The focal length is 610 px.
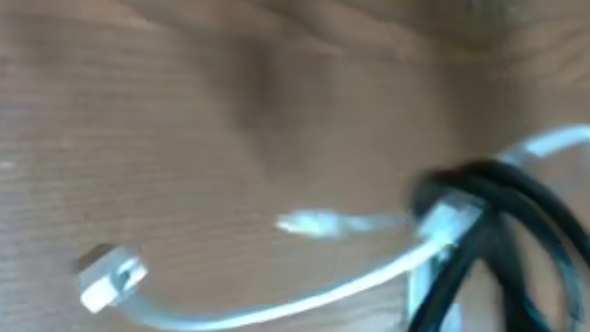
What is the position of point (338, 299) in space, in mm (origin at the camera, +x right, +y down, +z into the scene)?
(28, 83, 375)

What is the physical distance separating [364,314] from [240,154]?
162mm

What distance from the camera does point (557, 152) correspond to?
0.531m

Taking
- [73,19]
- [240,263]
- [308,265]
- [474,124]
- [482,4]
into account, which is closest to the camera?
[73,19]

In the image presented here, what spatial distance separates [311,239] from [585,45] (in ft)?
1.072

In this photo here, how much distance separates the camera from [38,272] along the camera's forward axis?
248 millimetres

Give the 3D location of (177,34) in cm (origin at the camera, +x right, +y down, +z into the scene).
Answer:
(-4.6, -5.2, 26.0)

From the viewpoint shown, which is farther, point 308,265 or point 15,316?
point 308,265

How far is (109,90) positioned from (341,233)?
6.48 inches

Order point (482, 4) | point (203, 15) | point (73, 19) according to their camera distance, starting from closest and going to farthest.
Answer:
point (73, 19)
point (203, 15)
point (482, 4)

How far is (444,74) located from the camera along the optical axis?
0.385 meters

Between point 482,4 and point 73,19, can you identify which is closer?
point 73,19

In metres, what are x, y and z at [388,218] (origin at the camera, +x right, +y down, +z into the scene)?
(0.061, 0.034, 0.387)

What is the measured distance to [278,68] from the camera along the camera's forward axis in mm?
298

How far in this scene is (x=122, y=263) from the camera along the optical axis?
270mm

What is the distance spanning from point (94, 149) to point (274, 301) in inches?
5.39

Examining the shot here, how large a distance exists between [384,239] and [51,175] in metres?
0.214

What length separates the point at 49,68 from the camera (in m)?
0.232

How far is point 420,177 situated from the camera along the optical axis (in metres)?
0.399

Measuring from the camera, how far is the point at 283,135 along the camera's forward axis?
12.25 inches

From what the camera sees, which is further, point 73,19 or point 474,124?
point 474,124

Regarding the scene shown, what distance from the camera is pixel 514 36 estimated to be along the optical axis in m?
0.428

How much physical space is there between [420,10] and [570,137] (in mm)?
269
